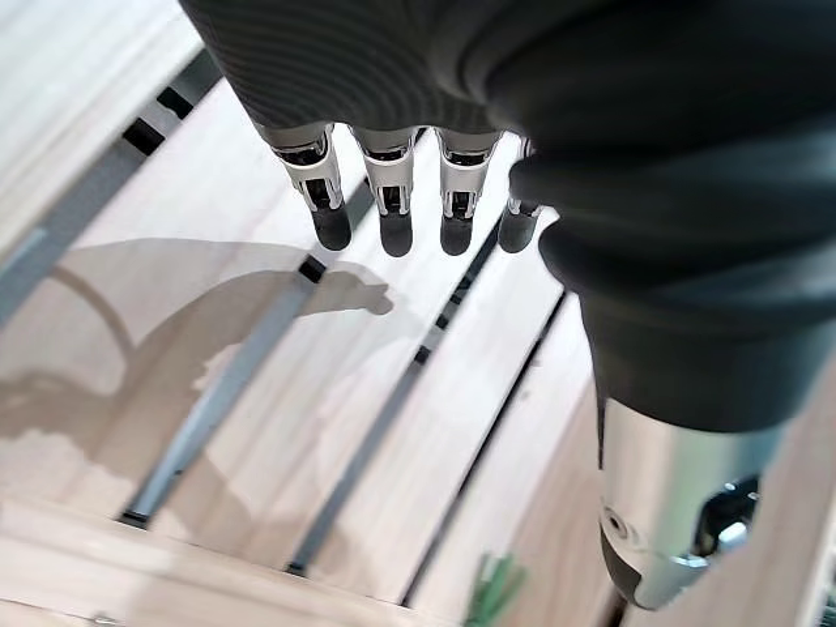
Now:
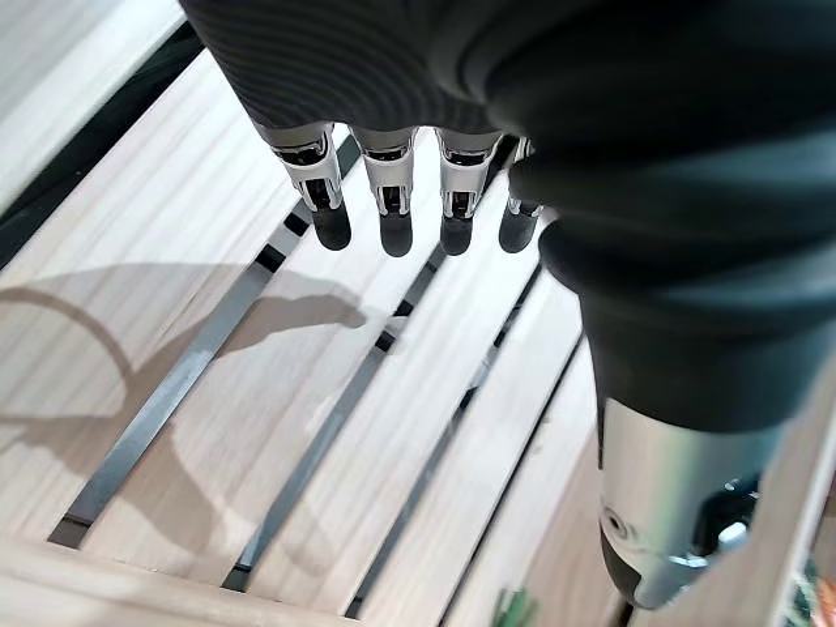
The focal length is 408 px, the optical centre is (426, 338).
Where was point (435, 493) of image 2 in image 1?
[404, 431]
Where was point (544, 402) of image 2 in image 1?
[532, 344]
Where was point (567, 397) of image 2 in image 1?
[561, 337]
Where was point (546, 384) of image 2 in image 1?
[538, 319]
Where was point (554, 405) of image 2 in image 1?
[546, 344]
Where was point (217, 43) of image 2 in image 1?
on the gripper
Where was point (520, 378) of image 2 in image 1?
[507, 307]
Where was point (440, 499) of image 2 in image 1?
[410, 440]
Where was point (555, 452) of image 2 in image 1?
[547, 399]
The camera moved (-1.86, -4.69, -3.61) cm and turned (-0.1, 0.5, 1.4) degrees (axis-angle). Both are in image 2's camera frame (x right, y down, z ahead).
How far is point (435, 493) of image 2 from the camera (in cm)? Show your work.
In image 1: (404, 431)
Lens distortion: small
Without the rotation = (404, 431) rotated by (0.1, -0.5, -1.4) degrees = (403, 431)
Disparity in y = 431 - 493 = -62 px
Pixels from centre = 431 - 338 = 93 px
Depth = (focal length * move down - pixels from centre * move ahead) / disparity = (408 * (-4.69) - 93 * (-3.61)) / (-62) = (-1913.52 - (-335.73)) / (-62) = -1577.79 / (-62) = 25.4 cm
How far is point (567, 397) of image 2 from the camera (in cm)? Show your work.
In image 1: (561, 337)
Lens distortion: small
Without the rotation = (561, 337) rotated by (0.1, -0.5, -1.4) degrees = (557, 333)
Disparity in y = 333 - 397 = -64 px
Pixels from centre = 333 - 338 = -5 px
Depth = (focal length * move down - pixels from centre * move ahead) / disparity = (408 * (-4.69) - (-5) * (-3.61)) / (-64) = (-1913.52 - 18.05) / (-64) = -1931.57 / (-64) = 30.2 cm
